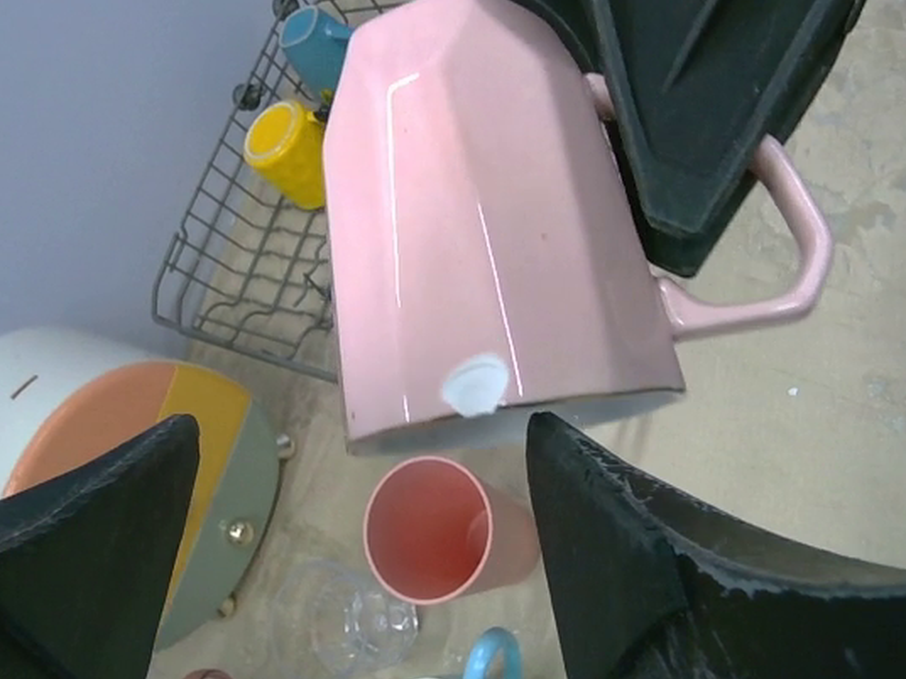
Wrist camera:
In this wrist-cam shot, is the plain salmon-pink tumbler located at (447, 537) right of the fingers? yes
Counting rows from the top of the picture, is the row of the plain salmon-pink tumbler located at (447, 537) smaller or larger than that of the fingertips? The row number is larger for the plain salmon-pink tumbler located at (447, 537).
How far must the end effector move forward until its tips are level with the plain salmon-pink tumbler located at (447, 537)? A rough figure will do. I'd say 5 in.
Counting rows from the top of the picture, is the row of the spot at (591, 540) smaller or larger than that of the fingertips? The row number is larger for the spot at (591, 540).
